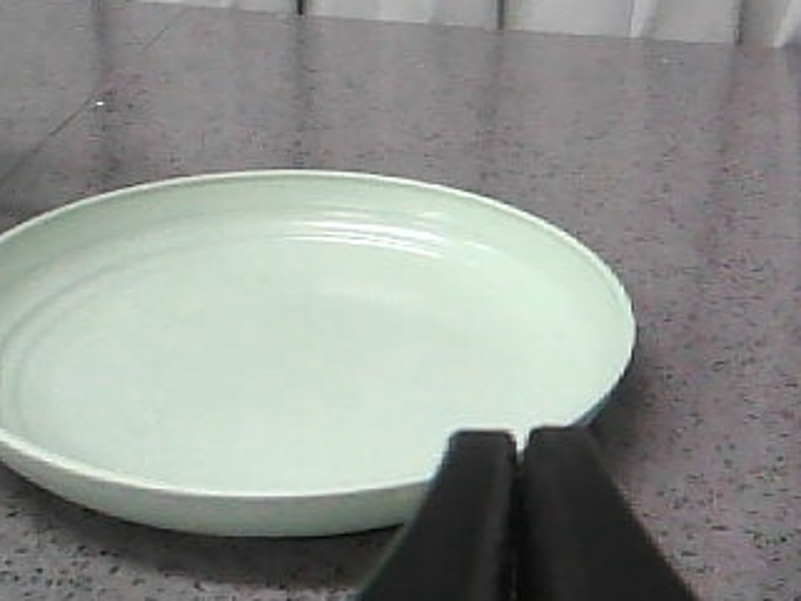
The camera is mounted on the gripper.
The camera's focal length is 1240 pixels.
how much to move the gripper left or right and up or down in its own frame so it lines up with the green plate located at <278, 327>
7.3cm to the left and 10.3cm down
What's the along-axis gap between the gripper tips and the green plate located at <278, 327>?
24.8cm
